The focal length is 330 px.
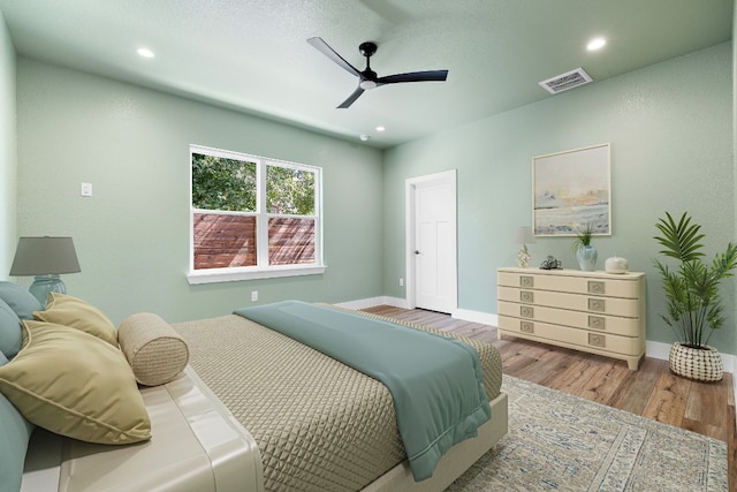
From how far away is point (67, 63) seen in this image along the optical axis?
289 centimetres

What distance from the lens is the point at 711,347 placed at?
273cm

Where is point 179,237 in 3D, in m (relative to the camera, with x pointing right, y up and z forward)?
(-2.05, 0.09, 3.57)

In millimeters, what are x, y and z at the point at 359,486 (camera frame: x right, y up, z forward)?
(-28, -778, 1065)

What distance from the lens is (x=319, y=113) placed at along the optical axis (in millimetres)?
4004

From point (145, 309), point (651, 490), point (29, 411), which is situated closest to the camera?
point (29, 411)

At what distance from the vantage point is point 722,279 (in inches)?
105

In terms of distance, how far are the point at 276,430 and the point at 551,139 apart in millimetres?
3953

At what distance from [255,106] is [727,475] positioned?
180 inches

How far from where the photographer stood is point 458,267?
4.55 m

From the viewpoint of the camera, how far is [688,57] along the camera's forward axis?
2838mm

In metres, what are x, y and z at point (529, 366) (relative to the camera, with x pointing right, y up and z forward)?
(1.39, -1.05, 2.85)

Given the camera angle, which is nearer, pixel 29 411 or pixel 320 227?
pixel 29 411

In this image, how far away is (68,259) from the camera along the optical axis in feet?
7.14

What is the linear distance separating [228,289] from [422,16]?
3.34m

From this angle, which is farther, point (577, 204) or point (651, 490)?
point (577, 204)

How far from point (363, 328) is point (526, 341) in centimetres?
255

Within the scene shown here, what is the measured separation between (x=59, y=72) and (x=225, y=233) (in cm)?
202

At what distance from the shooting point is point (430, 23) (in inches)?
94.3

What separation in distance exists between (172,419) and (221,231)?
3281 mm

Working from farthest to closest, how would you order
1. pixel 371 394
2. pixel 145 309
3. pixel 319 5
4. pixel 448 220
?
1. pixel 448 220
2. pixel 145 309
3. pixel 319 5
4. pixel 371 394

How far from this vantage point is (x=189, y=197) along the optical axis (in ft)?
12.0

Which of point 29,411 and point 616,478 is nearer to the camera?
point 29,411
